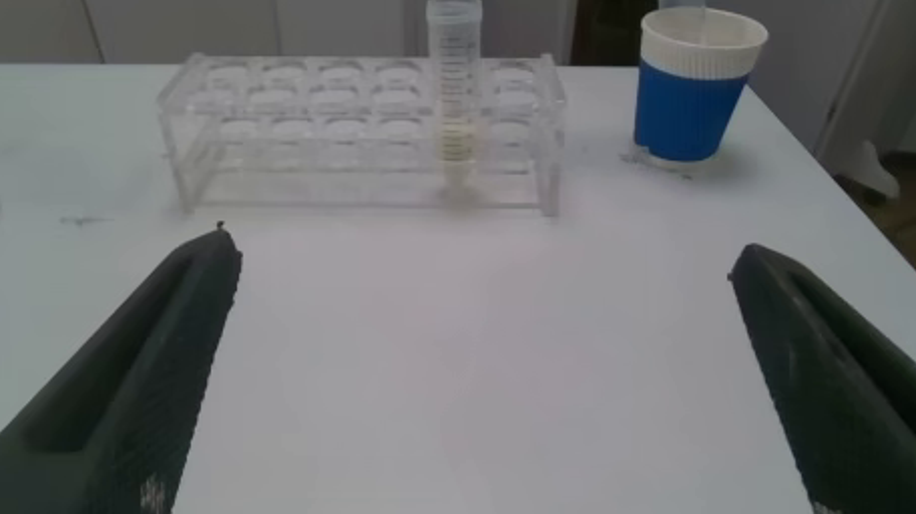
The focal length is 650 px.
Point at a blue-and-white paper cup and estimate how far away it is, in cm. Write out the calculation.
Pixel: (702, 41)
Edges: (693, 166), (705, 9)
Size in pixels = √((705 − 693)² + (166 − 9)²) = 157 px
Physical size ≈ 10.4 cm
Distance = focal length × physical size ÷ size in pixels = 650 × 10.4 ÷ 157 = 43.1 cm
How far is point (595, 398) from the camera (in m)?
0.299
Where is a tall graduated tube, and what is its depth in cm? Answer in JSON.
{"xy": [450, 9], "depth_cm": 36.0}
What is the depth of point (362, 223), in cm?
40.2
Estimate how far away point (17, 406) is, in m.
0.297
